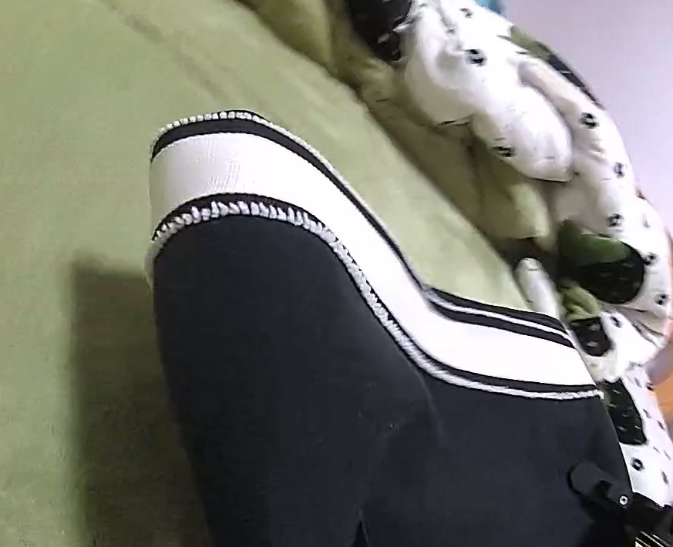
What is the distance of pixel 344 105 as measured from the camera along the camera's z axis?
1.811 ft

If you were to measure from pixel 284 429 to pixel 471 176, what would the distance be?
0.649m

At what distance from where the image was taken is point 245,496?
9.0 centimetres

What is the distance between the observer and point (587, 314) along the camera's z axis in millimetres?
712

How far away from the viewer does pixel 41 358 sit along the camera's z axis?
0.130m

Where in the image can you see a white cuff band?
(223,163)

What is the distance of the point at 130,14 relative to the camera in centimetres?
31.9

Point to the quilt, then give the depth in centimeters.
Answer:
(495, 86), 55.1 centimeters

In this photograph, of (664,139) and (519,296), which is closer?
(519,296)

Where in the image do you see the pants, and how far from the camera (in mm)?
[301,395], 110 mm

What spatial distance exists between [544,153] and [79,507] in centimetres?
67.2

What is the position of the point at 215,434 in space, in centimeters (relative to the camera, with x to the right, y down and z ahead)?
(-2.7, 3.5, 9.8)

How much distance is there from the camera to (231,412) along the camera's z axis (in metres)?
0.100

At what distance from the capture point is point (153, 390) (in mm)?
157

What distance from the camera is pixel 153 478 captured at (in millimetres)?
136

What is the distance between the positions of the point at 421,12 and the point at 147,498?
0.656m

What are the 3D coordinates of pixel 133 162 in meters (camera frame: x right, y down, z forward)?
(-0.100, -0.061, 0.221)

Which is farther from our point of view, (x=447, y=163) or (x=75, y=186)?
(x=447, y=163)

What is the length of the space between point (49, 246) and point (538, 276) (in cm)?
72.2

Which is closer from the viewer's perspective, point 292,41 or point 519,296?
point 292,41
